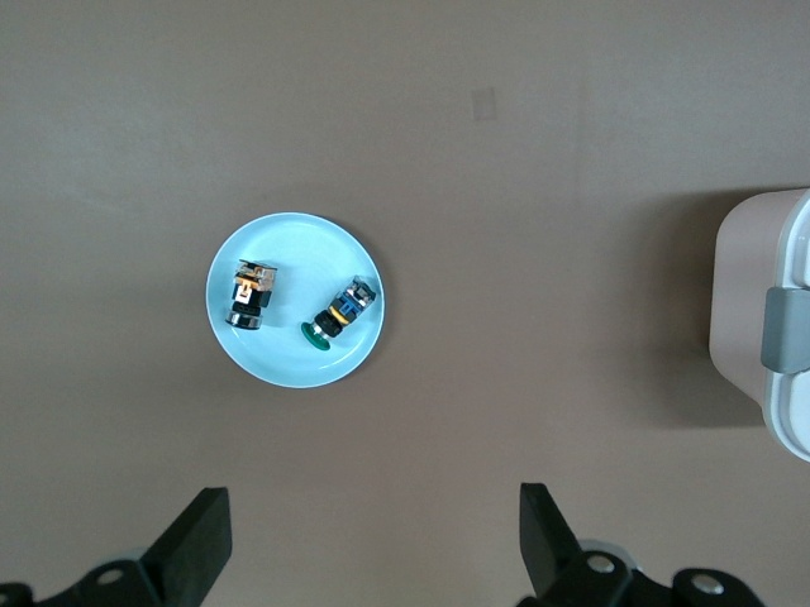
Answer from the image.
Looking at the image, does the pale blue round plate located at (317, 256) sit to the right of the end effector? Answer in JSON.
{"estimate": false}
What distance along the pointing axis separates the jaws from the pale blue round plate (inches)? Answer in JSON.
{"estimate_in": 14.0}
